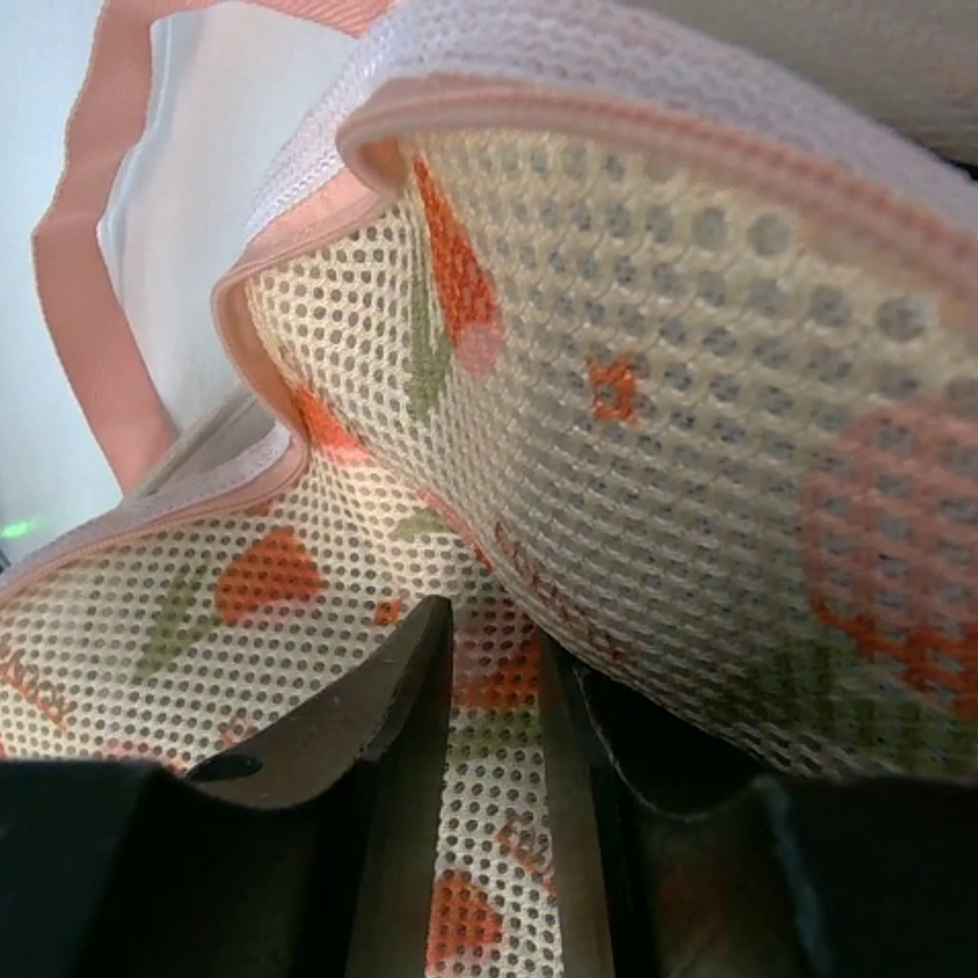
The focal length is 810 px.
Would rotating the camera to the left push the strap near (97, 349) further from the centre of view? no
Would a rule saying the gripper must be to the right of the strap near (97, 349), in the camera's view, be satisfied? yes
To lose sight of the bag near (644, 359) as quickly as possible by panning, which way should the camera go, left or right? left
